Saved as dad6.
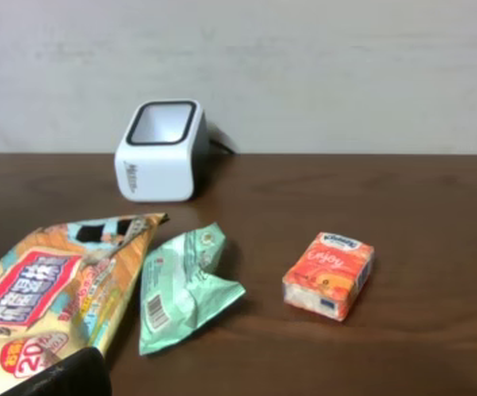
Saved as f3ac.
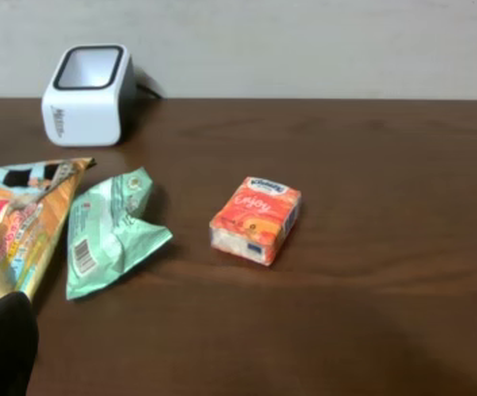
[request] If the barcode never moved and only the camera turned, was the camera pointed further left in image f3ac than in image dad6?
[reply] no
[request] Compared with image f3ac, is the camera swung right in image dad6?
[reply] no
